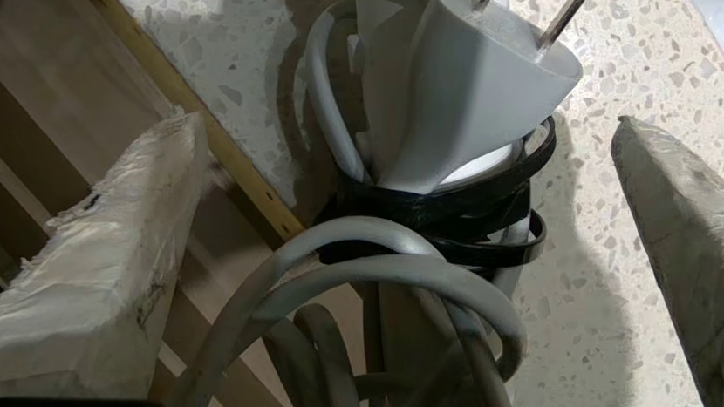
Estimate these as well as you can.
[request] At what distance from the camera does point (139,92) appear in inches?
[reply] 27.3
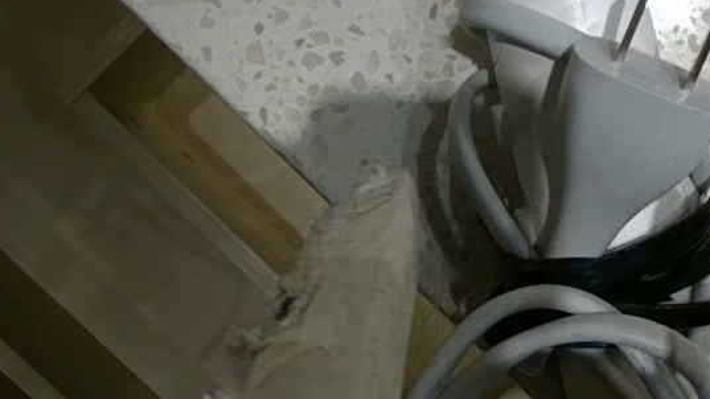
[request] At what distance from the camera does point (270,209) appear in inches?
[reply] 31.0
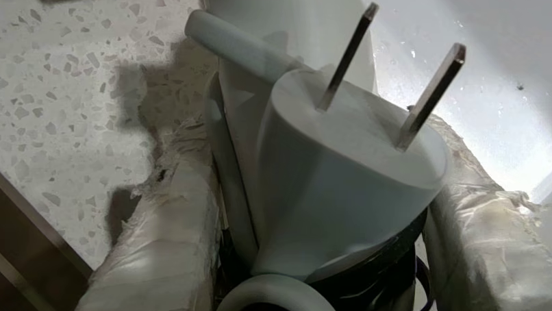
[request] At what distance from the camera does point (509,170) appear in inches?
[reply] 12.4
